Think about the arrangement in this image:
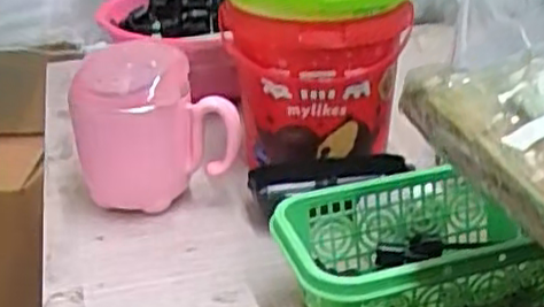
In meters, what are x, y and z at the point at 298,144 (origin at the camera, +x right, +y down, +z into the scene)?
(0.019, -0.006, 0.561)

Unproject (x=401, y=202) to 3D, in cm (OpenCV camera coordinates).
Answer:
(7.5, 2.9, 46.1)

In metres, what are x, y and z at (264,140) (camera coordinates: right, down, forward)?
(-0.005, -0.009, 0.564)

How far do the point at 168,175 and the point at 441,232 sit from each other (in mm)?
223

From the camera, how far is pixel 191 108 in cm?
52.7

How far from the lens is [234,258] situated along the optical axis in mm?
495

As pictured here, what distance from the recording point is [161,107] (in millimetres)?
504

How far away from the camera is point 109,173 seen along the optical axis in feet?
2.03

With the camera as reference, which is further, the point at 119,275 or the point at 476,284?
the point at 119,275

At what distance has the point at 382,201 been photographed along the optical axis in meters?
0.46

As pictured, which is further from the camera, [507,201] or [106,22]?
[106,22]

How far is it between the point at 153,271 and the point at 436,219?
0.17 metres

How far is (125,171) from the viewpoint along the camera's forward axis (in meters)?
0.61

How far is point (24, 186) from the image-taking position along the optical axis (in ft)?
4.57

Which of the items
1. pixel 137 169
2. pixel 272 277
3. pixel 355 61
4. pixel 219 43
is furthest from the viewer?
pixel 219 43

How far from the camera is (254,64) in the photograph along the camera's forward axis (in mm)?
546

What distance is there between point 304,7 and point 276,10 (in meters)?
0.02

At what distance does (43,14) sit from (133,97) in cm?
104.3

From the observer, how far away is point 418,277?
0.38 meters

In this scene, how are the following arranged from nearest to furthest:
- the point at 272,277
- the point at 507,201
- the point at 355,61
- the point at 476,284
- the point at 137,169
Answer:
1. the point at 507,201
2. the point at 476,284
3. the point at 272,277
4. the point at 355,61
5. the point at 137,169

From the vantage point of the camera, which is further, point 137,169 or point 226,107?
point 137,169

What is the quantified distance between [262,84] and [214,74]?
0.439 feet

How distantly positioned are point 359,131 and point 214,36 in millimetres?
177
